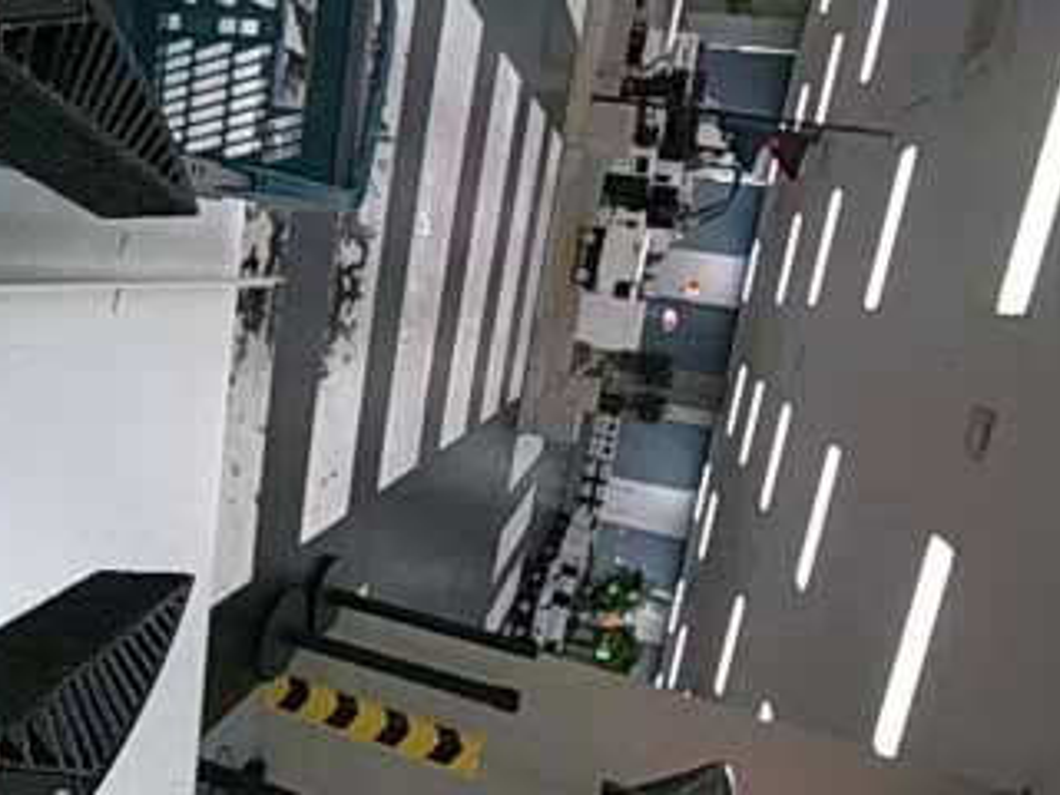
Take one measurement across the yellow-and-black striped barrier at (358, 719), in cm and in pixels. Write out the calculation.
Physical span: about 78.1 cm
Edges: (266, 690), (478, 758)
Span in pixels = sqrt((478 - 266)^2 + (758 - 690)^2) = 223 px
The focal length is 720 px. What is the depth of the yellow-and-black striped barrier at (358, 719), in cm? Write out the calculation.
Distance from the camera = focal length * physical span / span in pixels = 720 * 78.1 / 223 = 252.2 cm
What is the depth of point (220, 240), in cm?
55.4
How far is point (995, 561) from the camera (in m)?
3.11
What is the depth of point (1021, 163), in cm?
366.1
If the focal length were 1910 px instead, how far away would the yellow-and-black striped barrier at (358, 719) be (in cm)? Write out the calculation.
Distance from the camera = focal length * physical span / span in pixels = 1910 * 78.1 / 223 = 668.9 cm
